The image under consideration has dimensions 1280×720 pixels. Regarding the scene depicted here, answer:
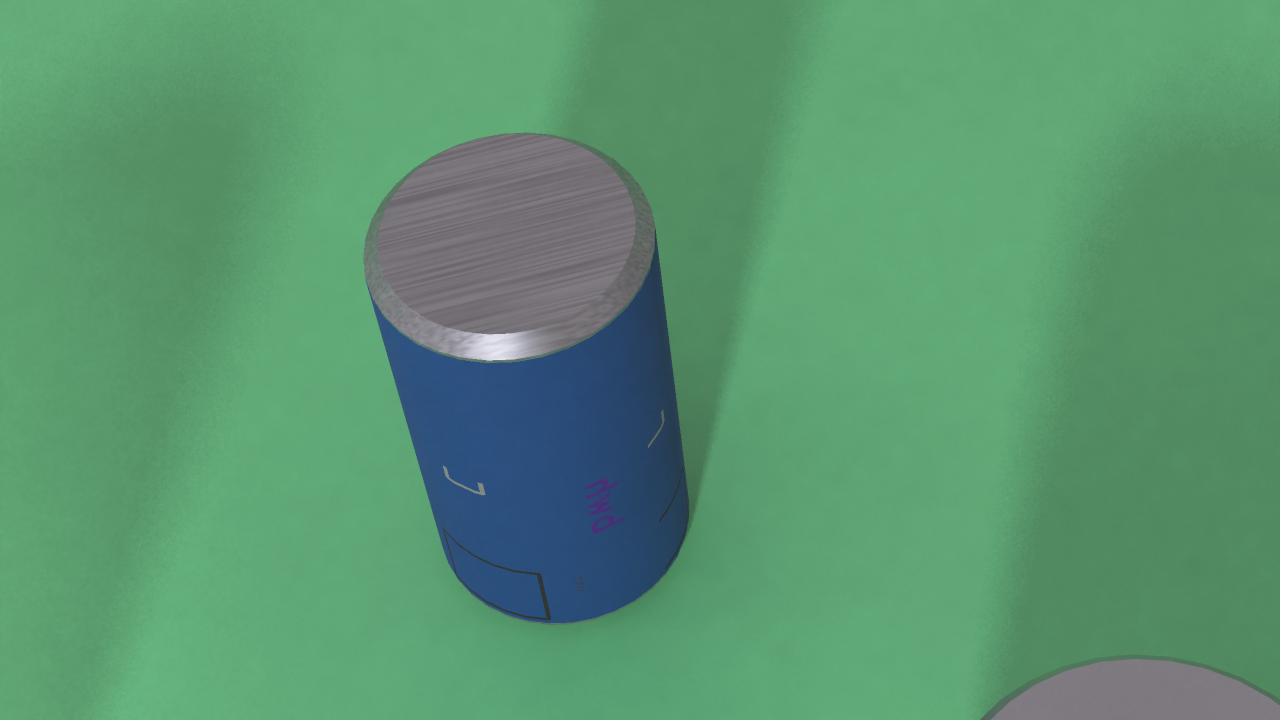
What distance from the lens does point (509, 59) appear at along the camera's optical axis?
2.347 feet

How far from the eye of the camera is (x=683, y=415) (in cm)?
62.9

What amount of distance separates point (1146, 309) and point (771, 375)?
10.6 centimetres

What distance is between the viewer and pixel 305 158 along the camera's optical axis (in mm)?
698

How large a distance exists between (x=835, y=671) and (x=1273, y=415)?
14.0 cm

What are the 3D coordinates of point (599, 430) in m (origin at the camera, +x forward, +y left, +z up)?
(0.527, 0.009, -0.016)

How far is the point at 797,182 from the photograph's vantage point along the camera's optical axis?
676 millimetres

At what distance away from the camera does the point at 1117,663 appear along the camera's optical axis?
405 millimetres

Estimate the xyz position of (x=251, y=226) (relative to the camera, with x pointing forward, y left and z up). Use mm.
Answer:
(683, 115, 40)

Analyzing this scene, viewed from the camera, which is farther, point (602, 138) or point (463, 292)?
point (602, 138)

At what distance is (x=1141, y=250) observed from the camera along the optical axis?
0.650m

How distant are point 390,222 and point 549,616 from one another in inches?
4.80

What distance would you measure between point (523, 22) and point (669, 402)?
0.693 feet

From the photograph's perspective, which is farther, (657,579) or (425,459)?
(657,579)

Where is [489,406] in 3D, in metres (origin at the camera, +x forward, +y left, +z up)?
(0.512, 0.033, -0.010)

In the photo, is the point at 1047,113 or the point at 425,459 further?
the point at 1047,113

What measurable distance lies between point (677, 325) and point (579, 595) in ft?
0.333

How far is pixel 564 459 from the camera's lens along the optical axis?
1.740ft

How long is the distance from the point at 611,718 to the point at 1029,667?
0.105 meters

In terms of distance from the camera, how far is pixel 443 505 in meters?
0.565

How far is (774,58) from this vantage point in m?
0.706

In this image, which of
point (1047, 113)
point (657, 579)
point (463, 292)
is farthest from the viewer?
point (1047, 113)

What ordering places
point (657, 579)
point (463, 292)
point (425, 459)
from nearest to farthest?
1. point (463, 292)
2. point (425, 459)
3. point (657, 579)
